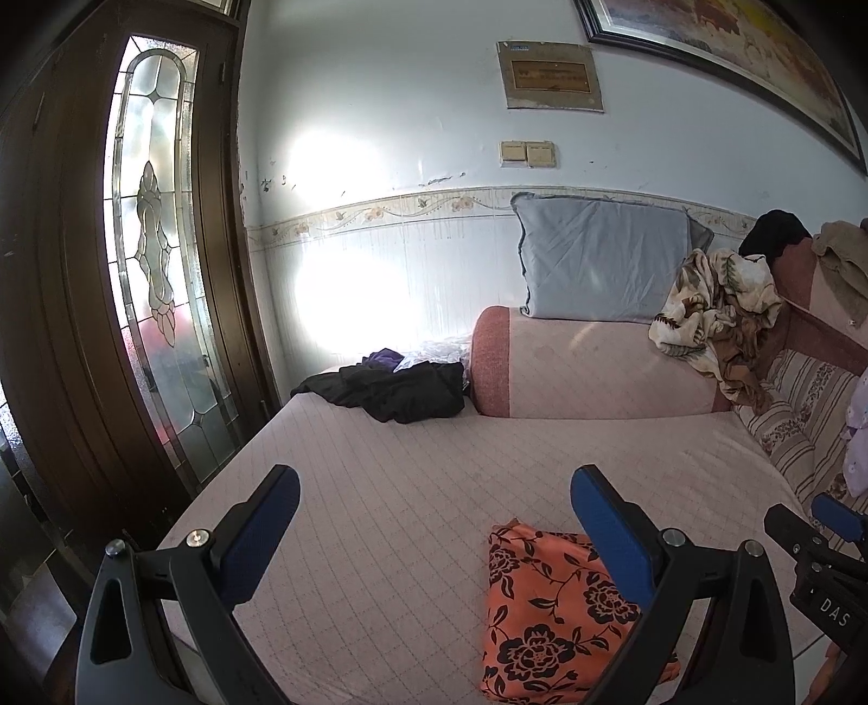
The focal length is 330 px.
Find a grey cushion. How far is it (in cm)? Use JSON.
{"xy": [595, 260], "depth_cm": 82.1}
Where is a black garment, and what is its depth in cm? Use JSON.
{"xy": [429, 390], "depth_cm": 80.7}
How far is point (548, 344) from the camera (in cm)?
81.9
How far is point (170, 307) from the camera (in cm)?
76.9
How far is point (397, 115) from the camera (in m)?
0.862
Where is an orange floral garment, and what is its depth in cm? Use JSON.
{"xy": [559, 617], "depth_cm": 28.7}
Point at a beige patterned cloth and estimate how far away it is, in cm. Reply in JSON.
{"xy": [366, 606], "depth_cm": 36.3}
